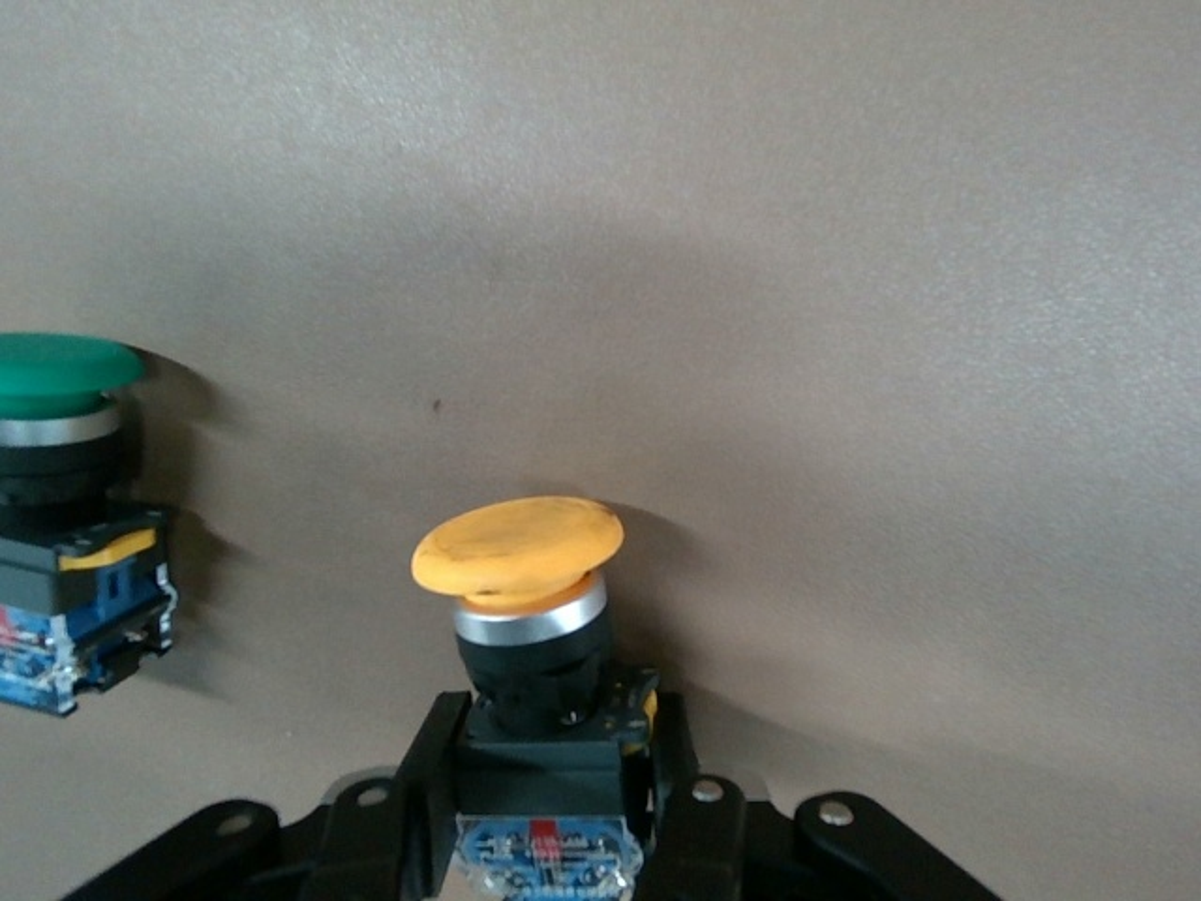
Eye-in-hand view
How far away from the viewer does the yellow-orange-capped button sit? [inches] 5.0 inches
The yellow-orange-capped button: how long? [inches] 1.5 inches
